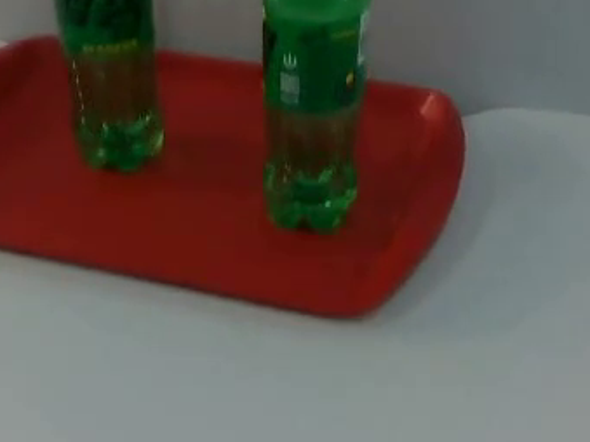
**Distance between the surface at <479, 324> and the surface at <338, 82> please
Tell me briefly.**
Roughly 6.4 inches in a straight line.

**Distance between the surface at <305, 427> and the surface at <126, 77> please
Tell me briefly.**
Roughly 10.7 inches in a straight line.

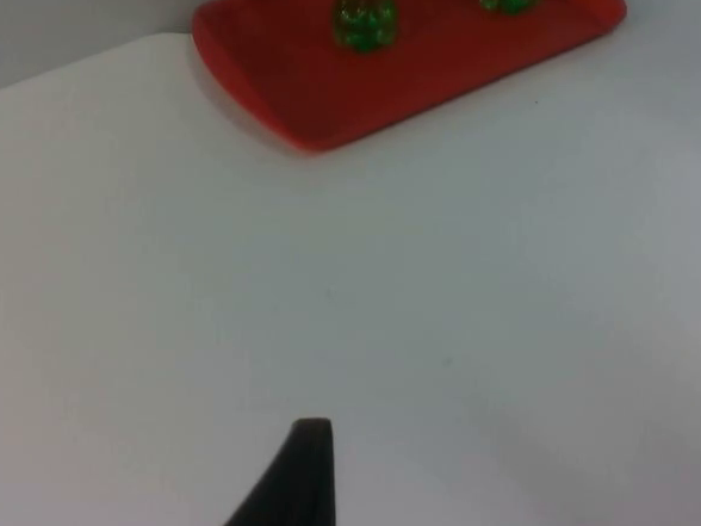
**Distance between the surface at <349, 184> and the surface at <559, 205> please
Tell me briefly.**
Roughly 6.4 inches in a straight line.

**Distance between the surface at <224, 280> and the surface at <113, 339> please
Tell me briefly.**
Roughly 3.3 inches in a straight line.

